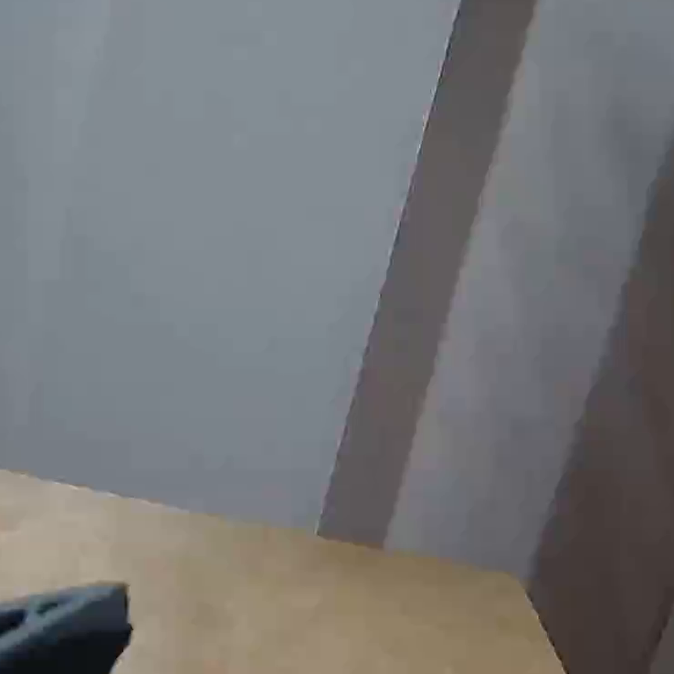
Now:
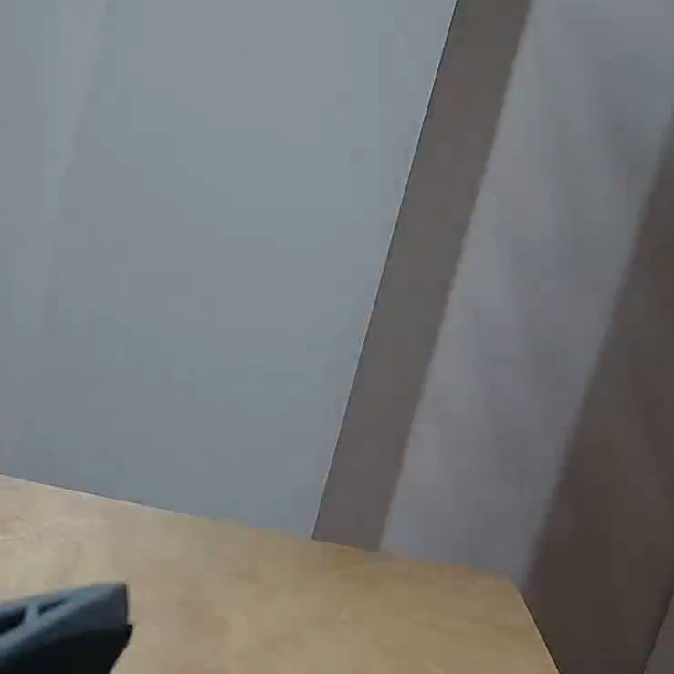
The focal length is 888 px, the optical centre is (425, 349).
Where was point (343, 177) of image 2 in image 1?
[348, 175]
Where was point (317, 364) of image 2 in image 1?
[321, 362]
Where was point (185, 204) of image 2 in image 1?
[190, 201]
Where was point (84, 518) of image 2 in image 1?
[90, 514]
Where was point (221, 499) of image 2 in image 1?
[226, 496]
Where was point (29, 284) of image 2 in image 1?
[34, 282]
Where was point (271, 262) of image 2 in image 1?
[276, 260]
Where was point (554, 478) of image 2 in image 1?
[559, 476]
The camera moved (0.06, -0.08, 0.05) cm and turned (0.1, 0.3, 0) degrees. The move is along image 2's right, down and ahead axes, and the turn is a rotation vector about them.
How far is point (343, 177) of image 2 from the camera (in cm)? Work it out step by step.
In image 1: (348, 175)
Lens distortion: small
Without the rotation = (348, 175) rotated by (-0.1, -0.3, 0) degrees = (343, 177)
Shift in x = 343 - 343 = 0 px, too small to triangulate
Depth ≈ 134.2 cm
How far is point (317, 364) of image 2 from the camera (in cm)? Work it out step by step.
In image 1: (321, 362)
Lens distortion: small
Without the rotation = (321, 362) rotated by (-0.1, -0.3, 0) degrees = (316, 364)
Shift in x = 316 - 317 = -1 px, too small to triangulate
Depth ≈ 140.2 cm
